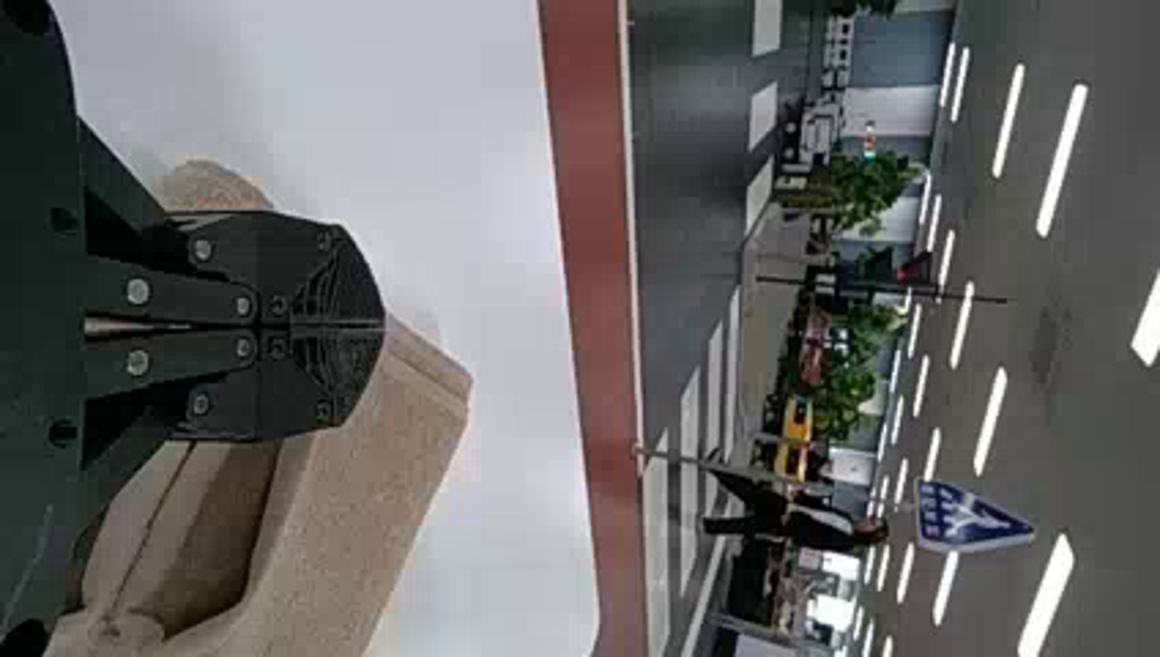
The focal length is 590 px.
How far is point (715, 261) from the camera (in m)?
5.305
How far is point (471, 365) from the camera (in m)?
0.453
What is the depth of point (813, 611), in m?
9.279
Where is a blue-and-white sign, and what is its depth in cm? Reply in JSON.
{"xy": [964, 526], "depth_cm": 280.0}
